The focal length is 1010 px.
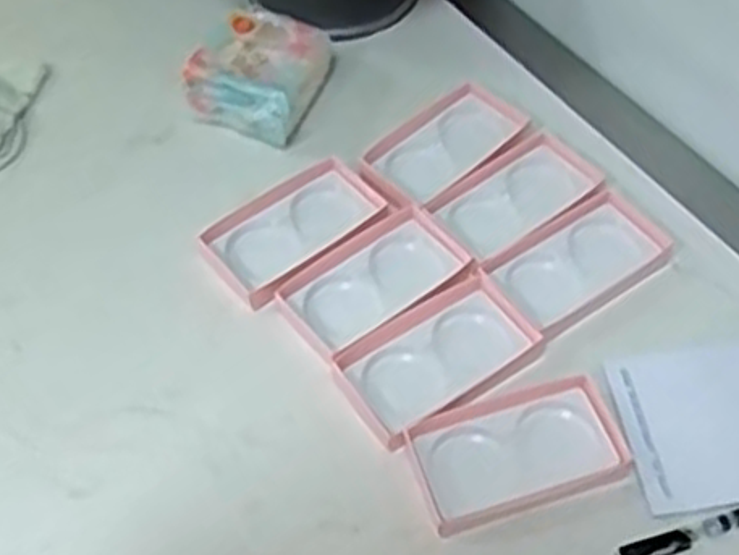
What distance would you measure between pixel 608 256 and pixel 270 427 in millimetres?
311

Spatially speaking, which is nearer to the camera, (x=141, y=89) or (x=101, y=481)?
(x=101, y=481)

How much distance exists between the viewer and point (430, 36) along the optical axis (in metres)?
1.036

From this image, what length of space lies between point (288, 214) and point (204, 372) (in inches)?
6.63

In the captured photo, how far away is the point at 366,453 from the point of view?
28.11 inches

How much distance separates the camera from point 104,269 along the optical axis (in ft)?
2.711

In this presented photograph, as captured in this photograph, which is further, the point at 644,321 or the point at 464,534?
the point at 644,321

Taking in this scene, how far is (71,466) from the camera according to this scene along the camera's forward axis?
0.713 m

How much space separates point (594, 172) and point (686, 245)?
0.100 metres

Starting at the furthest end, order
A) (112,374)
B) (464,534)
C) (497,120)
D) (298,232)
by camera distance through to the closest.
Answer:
(497,120) > (298,232) > (112,374) > (464,534)

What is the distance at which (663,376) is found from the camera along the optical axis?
764 mm

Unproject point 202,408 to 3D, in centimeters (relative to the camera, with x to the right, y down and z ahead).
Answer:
(-12.1, 9.5, 73.3)

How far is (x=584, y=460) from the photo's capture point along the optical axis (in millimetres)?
714

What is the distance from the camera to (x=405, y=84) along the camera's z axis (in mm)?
1011

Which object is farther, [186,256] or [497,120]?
[497,120]

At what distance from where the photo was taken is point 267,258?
0.826 meters

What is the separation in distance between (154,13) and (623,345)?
1.884 feet

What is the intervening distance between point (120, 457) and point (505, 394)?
0.924 ft

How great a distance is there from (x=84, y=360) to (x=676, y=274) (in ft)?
1.580

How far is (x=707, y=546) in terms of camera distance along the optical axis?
682mm

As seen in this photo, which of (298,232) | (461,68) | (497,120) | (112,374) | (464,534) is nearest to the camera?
(464,534)

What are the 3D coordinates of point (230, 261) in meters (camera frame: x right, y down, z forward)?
(-0.114, -0.013, 0.827)

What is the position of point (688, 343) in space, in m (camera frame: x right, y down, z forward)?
(0.250, 0.052, 0.782)
